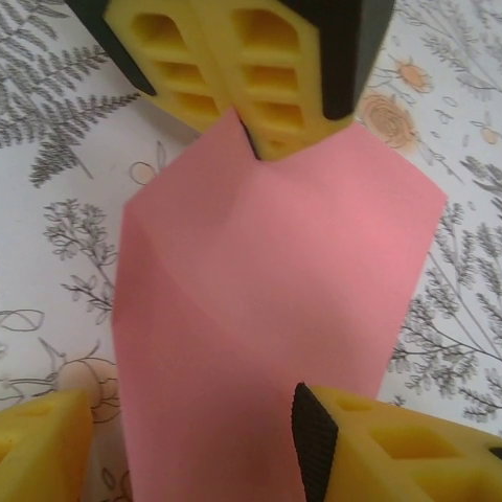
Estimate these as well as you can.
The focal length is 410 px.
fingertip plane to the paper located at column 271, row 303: 36 mm
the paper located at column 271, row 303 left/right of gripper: right
